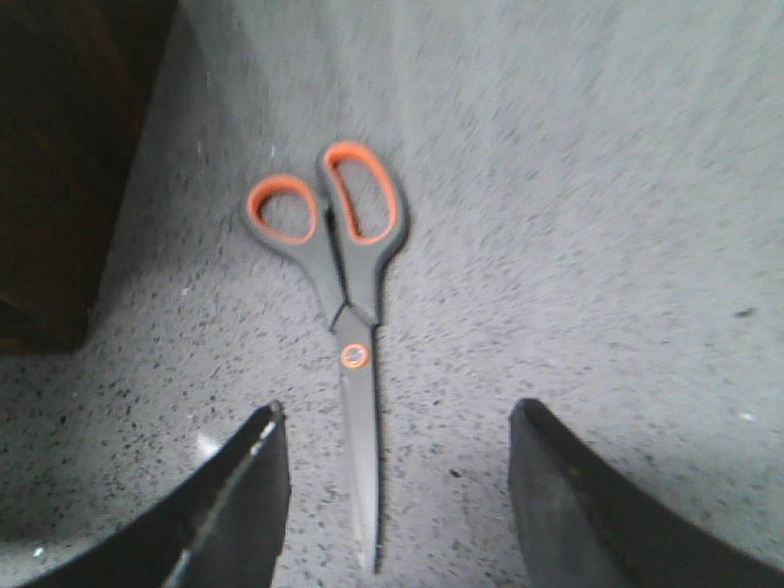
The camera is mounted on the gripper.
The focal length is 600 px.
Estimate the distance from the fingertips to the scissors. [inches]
6.5
